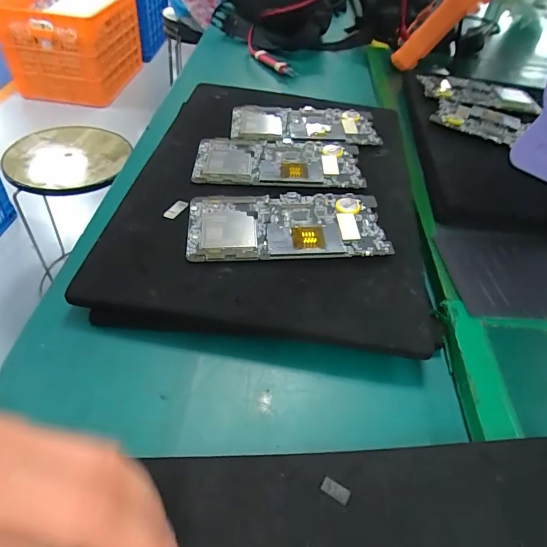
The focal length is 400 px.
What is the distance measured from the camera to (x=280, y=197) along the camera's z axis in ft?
1.132

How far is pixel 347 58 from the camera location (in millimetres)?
699

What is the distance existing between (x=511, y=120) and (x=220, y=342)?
0.432 meters

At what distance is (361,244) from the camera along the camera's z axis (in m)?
0.312

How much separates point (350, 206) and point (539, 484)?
22.3cm

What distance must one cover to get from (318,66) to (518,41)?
83.8 cm

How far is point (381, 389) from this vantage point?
0.902 ft

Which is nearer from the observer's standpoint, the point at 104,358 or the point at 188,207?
the point at 104,358

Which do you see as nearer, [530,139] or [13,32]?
[530,139]

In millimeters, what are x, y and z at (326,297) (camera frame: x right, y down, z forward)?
(37, 17, 281)

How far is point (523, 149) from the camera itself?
15.59 inches

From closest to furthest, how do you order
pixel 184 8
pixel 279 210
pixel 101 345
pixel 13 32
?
1. pixel 101 345
2. pixel 279 210
3. pixel 184 8
4. pixel 13 32

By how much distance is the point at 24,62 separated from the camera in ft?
6.371

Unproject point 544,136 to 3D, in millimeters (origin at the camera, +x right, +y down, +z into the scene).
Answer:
(254, -129, 379)

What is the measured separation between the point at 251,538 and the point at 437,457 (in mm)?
107

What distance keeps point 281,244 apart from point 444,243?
0.518 feet

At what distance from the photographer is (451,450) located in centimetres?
22.2

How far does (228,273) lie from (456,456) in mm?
184

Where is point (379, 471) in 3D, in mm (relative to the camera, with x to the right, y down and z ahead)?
(57, 106, 217)

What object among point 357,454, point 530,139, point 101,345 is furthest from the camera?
point 530,139

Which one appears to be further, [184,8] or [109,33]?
[109,33]

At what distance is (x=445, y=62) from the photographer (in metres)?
0.683

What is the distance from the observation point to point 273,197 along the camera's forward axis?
0.345 meters
